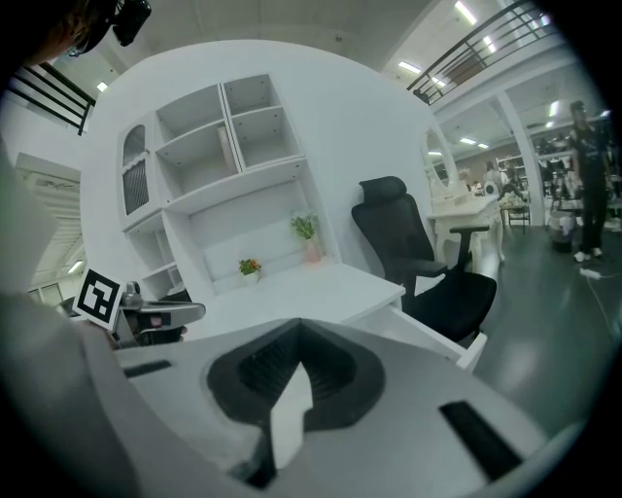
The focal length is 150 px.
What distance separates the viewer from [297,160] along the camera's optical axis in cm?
59.2

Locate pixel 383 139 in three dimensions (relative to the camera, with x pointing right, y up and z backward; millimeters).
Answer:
(616, 870, -931)

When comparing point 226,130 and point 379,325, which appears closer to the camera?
point 379,325

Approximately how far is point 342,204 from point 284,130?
0.55m

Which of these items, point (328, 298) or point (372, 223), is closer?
point (328, 298)

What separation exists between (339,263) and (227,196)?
67.6 centimetres

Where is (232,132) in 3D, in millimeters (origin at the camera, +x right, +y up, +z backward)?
(-332, 525, -521)

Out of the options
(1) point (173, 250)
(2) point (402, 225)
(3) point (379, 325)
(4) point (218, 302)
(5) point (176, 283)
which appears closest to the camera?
(3) point (379, 325)

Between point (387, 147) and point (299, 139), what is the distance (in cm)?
82.4

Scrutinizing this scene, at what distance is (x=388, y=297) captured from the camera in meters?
0.31

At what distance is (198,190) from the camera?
1.671 ft

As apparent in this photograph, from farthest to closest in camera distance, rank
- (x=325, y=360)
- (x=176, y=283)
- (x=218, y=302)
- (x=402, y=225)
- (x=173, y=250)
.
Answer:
1. (x=402, y=225)
2. (x=176, y=283)
3. (x=218, y=302)
4. (x=173, y=250)
5. (x=325, y=360)

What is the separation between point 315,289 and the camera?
49.2 centimetres

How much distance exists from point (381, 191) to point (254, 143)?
0.84m

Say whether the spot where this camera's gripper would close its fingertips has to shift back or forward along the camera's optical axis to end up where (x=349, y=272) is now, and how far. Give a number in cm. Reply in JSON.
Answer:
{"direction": "forward", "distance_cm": 43.0}

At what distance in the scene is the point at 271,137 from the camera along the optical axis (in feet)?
2.49

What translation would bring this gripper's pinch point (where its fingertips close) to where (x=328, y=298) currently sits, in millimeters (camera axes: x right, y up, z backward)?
(70, -90, -301)

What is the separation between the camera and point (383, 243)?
813 millimetres

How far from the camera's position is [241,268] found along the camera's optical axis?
736mm

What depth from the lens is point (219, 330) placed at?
0.38m

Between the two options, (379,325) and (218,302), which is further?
(218,302)

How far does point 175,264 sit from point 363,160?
126.0 centimetres

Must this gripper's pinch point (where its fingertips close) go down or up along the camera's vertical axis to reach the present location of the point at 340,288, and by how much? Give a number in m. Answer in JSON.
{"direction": "down", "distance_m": 0.071}

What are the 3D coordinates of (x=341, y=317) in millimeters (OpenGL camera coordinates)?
(79, -153, -304)

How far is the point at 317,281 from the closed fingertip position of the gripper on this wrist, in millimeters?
452

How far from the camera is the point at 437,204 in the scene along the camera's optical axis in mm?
1066

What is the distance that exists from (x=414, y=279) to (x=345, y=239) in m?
0.50
